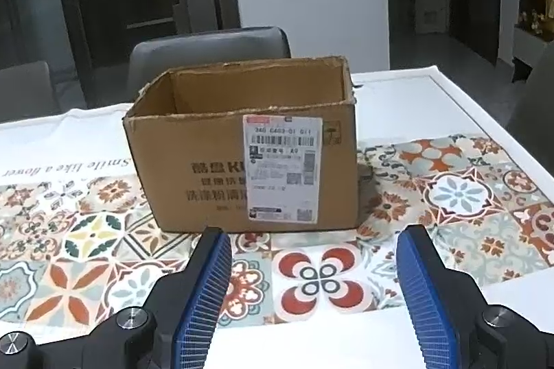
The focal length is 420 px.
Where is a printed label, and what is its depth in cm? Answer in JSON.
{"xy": [281, 145], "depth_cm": 39.6}
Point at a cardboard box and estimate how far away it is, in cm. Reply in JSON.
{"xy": [246, 145], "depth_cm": 39.7}
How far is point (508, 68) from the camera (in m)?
2.69
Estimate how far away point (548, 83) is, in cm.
60.9
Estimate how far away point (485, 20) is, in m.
3.01
